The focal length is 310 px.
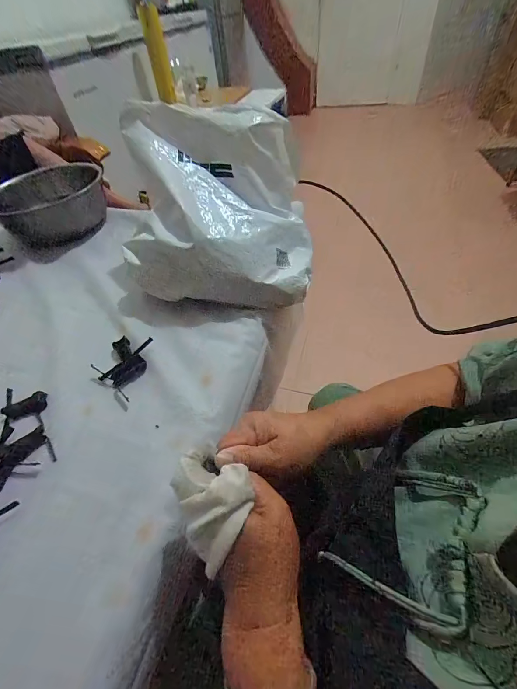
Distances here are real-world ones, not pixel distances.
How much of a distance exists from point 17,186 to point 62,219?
8.8 centimetres

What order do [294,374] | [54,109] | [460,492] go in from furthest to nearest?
[54,109]
[294,374]
[460,492]

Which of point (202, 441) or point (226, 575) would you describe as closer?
point (226, 575)

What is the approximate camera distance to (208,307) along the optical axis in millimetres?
457

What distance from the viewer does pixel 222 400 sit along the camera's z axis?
0.368 m

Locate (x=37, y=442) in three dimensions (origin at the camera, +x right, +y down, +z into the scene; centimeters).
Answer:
(-25.2, 11.2, 34.8)

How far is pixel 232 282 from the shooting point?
0.436 m

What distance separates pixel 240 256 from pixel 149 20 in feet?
5.825

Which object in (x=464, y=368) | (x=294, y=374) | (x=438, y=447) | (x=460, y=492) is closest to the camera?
(x=460, y=492)

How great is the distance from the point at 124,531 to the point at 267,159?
535mm

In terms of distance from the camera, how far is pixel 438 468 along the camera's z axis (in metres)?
0.229

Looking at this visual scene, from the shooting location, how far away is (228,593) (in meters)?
0.206

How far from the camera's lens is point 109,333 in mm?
454

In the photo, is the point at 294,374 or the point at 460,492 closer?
the point at 460,492

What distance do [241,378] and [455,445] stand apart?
0.777 feet

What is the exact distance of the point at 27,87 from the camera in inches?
48.90

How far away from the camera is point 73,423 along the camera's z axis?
0.363 meters

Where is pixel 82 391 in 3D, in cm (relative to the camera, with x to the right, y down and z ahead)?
(-22.6, 6.0, 39.2)

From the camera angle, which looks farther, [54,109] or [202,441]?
[54,109]

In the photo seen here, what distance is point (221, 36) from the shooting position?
6.221 feet

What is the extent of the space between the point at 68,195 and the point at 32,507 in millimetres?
592

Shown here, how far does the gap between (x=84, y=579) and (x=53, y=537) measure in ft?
0.173

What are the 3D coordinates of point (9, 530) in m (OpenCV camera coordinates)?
(-0.241, 0.180, 0.296)
